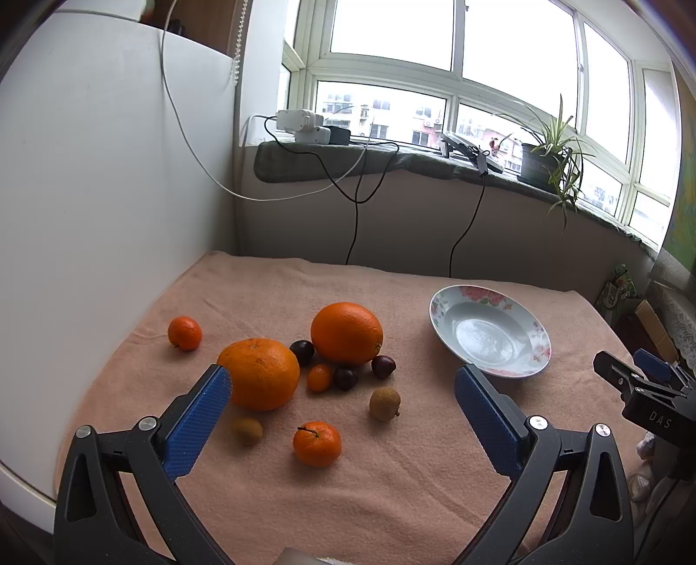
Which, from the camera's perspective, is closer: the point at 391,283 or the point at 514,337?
the point at 514,337

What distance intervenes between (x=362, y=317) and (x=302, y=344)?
6.9 cm

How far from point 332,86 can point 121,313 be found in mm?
1280

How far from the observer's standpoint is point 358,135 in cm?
117.3

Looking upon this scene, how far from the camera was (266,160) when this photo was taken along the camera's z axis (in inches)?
19.20

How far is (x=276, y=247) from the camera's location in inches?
23.21

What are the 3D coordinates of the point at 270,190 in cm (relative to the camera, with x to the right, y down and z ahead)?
(-15.3, -21.0, 52.6)

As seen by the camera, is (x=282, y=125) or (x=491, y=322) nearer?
(x=491, y=322)

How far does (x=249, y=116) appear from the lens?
0.493 m

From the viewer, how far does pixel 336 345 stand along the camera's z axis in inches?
9.82

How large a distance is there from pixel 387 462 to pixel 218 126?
556 millimetres

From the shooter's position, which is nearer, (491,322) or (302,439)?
(302,439)

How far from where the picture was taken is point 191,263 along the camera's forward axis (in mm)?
399

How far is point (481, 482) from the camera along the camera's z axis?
0.157 m

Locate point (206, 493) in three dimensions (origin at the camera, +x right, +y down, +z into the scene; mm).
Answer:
(-102, 153, 136)

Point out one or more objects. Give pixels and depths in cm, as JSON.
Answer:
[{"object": "plums", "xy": [346, 378], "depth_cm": 24.0}]

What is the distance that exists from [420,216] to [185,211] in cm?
44.9

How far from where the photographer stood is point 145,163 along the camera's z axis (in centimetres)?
23.4
